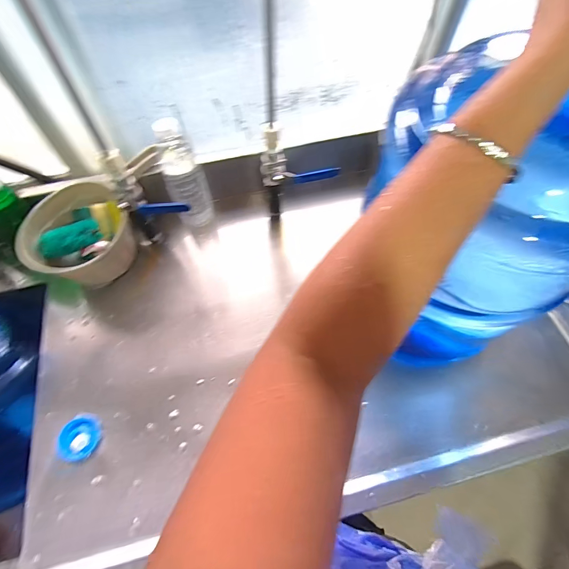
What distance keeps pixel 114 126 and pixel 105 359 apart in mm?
434

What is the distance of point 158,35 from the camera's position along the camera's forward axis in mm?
538

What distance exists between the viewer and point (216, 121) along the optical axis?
2.183ft

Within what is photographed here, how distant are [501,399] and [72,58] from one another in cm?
87.0

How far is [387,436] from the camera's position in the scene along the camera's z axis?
1.650 feet

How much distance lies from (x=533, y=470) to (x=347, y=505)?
120.8 cm

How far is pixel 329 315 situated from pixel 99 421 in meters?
0.478

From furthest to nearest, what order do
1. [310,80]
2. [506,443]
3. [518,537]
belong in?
[518,537]
[310,80]
[506,443]

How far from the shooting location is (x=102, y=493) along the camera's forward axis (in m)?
0.479

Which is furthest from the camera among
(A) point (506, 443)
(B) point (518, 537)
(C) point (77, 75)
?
(B) point (518, 537)

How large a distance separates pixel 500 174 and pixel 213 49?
55.0 centimetres

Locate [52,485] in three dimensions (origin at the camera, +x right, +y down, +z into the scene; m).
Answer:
(-0.334, 0.290, 0.484)

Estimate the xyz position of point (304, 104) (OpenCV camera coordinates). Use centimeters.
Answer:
(4.1, -36.5, 68.6)

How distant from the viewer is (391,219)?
0.646 feet

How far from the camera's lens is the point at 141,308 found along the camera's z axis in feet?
2.002

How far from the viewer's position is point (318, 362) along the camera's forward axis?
0.199 metres

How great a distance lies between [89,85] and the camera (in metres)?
0.570

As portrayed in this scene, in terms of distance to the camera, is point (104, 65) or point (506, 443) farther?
point (104, 65)

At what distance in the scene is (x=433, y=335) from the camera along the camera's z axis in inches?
22.44

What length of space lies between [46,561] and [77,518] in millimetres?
55

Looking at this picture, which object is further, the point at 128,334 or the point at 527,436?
the point at 128,334

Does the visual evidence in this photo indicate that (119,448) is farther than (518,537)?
No

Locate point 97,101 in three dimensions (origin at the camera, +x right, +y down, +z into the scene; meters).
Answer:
(-0.330, -0.323, 0.593)
